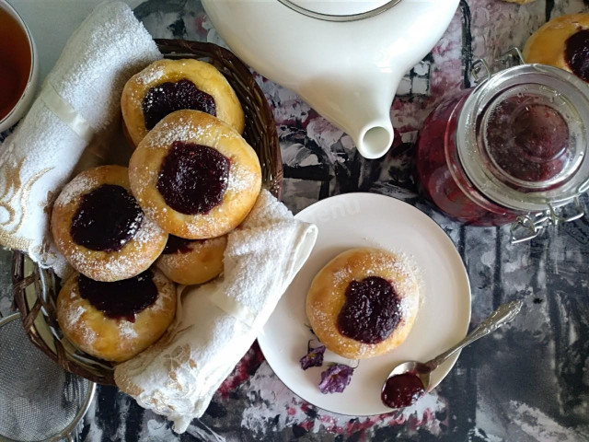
How wide is the baked bun with jam filling at [195, 176], for grasping purposes? Round it.
Answer:
9 centimetres
Give an estimate of the overall length of the metal spoon at [471, 338]. Round it.
Answer:
14 centimetres
would the white plate at [427, 326] be more than 40 centimetres across
(yes/no)
Answer:
no
